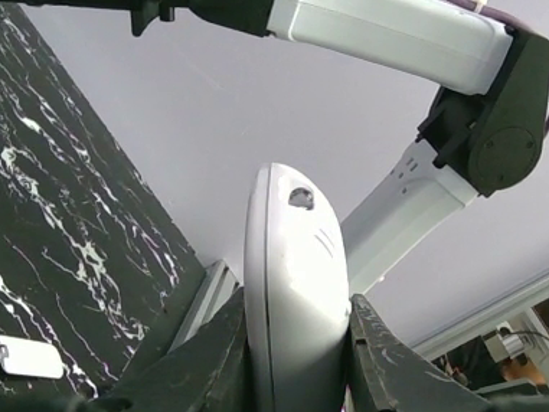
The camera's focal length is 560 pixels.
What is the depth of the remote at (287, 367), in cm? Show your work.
Actual size ~ 1.7 cm
Opposite edges: (254, 369), (341, 364)
Size in the image = sqrt((341 - 254)**2 + (369 - 364)**2) = 87 px
Depth = focal length * actual size / size in the image = 560 * 1.7 / 87 = 10.9 cm
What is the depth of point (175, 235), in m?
0.758
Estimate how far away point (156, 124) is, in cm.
80.8
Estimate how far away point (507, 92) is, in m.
0.415
